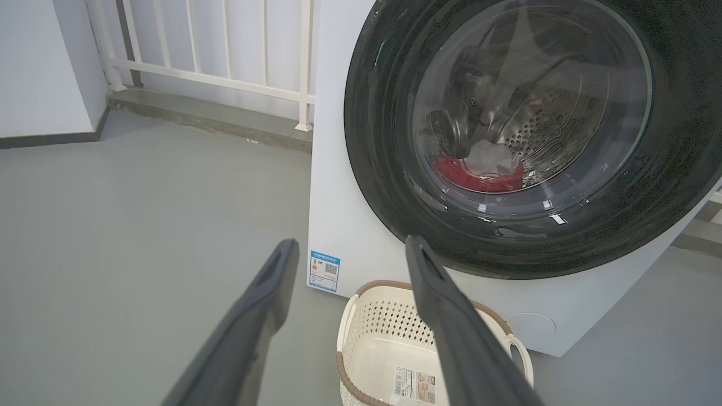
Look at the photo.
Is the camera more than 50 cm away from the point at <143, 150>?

yes

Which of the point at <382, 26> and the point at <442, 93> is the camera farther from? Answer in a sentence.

The point at <442, 93> lies farther out.

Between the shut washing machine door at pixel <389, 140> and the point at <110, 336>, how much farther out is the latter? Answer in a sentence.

Depth difference is 9.5 cm.

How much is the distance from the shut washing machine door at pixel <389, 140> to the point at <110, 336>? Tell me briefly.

Roughly 60.4 cm.

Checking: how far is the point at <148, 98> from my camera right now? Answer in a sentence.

I'd say 124.5 cm.

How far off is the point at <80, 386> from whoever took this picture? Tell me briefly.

Somewhere near 40.4 cm.

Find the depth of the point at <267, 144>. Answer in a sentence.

The point at <267, 144> sits about 118.4 cm away.

